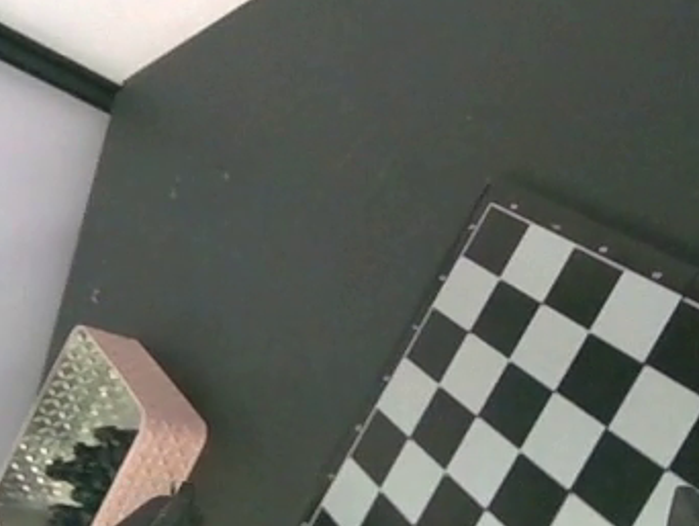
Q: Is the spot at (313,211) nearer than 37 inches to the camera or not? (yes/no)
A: Yes.
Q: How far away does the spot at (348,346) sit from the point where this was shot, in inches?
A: 19.5 inches.
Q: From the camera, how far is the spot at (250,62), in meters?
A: 0.727 meters.
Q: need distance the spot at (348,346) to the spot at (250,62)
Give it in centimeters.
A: 33.9 centimeters.
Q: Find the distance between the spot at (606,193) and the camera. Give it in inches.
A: 15.4 inches.
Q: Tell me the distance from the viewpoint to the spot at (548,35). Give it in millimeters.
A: 459 millimeters.
